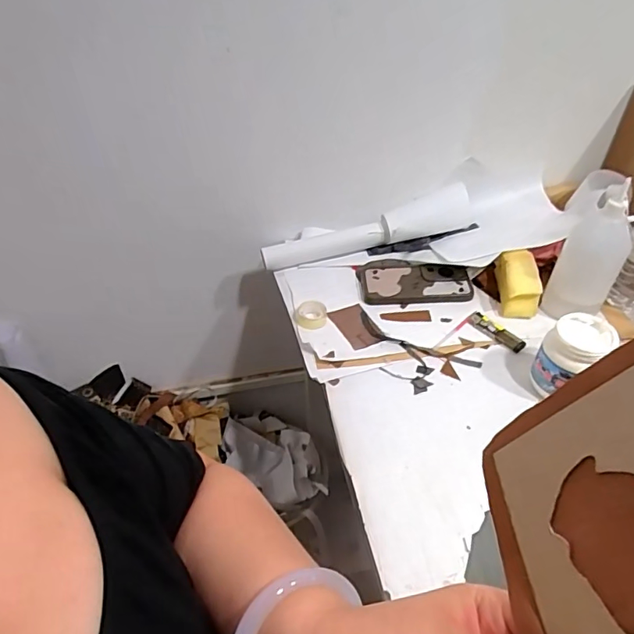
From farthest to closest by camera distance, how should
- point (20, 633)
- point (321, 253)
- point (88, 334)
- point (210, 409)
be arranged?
point (210, 409)
point (88, 334)
point (321, 253)
point (20, 633)

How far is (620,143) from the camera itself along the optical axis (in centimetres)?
81.6

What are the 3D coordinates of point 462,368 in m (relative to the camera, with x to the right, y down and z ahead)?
(0.192, 0.070, 0.639)

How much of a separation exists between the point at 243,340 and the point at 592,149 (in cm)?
71.5

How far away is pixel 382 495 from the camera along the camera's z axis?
50.3cm

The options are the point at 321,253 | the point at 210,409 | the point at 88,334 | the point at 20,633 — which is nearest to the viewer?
the point at 20,633

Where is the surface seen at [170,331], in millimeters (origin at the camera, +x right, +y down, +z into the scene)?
(-278, 31, 949)

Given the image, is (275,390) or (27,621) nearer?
(27,621)

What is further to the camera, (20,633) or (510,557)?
(510,557)

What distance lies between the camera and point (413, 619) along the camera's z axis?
0.216 metres

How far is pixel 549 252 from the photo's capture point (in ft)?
2.550

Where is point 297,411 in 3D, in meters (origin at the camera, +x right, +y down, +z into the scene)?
(-0.043, 0.224, 1.131)

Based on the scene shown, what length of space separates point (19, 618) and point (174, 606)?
0.089 metres

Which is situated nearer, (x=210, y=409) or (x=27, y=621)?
(x=27, y=621)

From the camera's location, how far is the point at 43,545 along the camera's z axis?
8.63 inches

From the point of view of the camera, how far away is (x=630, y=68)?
0.806m

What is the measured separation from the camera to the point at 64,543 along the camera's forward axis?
0.743ft

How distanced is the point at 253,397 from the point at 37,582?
0.896 m

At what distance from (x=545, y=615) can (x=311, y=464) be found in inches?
33.32

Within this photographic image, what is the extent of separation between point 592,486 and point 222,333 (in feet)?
2.762

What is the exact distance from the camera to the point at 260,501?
37.4cm

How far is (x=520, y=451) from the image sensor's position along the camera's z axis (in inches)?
9.12

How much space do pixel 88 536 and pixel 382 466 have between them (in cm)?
34.6
